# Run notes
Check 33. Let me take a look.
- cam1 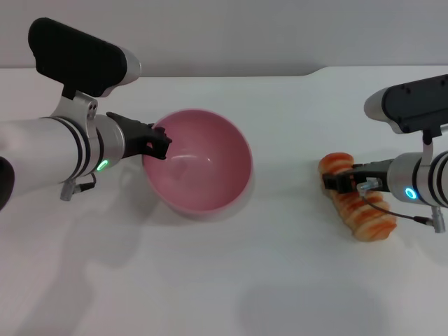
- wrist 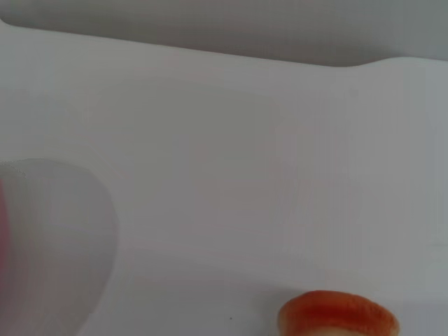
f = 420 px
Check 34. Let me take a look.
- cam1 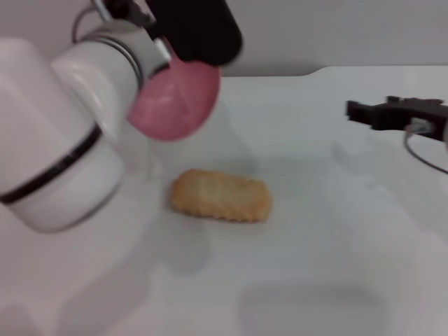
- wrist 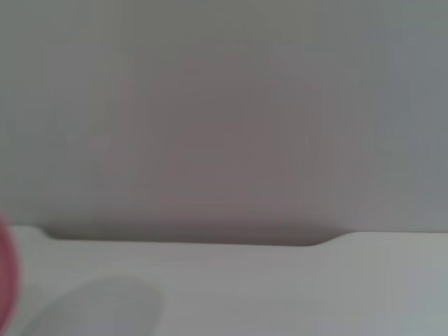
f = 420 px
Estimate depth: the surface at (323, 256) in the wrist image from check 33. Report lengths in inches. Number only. 11.0
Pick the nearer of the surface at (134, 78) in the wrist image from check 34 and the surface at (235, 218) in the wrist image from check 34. surface at (134, 78) in the wrist image from check 34
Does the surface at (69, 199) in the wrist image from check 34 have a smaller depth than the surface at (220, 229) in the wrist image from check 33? Nope.
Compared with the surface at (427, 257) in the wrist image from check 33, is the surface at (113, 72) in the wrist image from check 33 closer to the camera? Nope.
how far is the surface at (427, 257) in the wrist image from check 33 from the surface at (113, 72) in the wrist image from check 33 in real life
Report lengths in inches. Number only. 11.1
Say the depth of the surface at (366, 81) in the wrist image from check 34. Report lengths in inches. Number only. 13.6
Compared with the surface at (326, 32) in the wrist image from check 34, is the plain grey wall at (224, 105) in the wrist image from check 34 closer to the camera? Nope.
